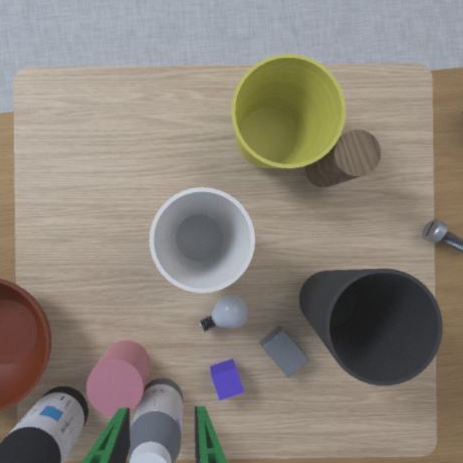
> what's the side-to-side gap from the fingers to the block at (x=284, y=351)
right: 10cm
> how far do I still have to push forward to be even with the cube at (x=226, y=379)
21cm
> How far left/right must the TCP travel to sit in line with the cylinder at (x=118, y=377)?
left: 5cm
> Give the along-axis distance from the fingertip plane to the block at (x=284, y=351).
21cm
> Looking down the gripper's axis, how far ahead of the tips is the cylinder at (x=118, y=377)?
18cm
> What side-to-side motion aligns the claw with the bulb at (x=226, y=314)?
right: 5cm
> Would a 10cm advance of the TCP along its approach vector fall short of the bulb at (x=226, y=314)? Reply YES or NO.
YES
